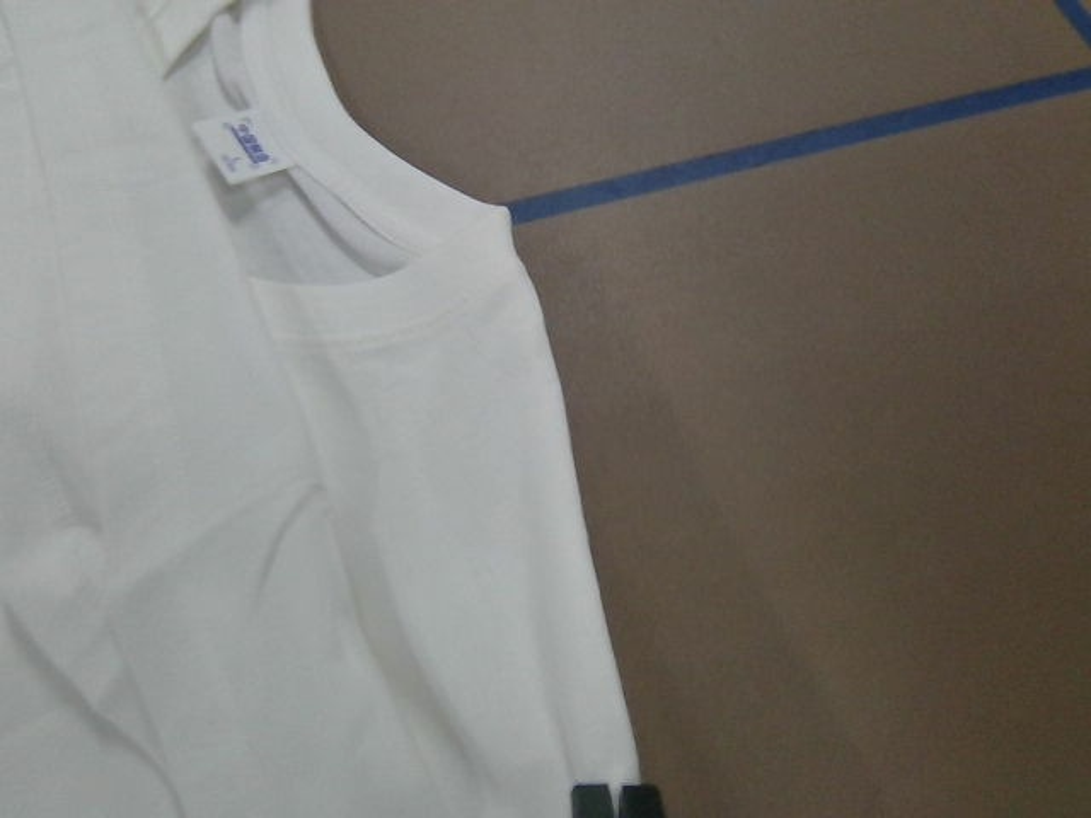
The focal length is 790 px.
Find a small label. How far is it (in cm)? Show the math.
Position in the image: (241, 144)
Endpoints: (215, 162), (268, 128)
Size in pixels = √((268 - 215)² + (162 - 128)²) = 63 px
Actual size ≈ 2.2 cm
Depth = focal length × actual size / size in pixels = 790 × 2.2 / 63 = 27.6 cm
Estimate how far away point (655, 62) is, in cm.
30.5
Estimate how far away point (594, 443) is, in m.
0.239
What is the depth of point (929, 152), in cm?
28.8
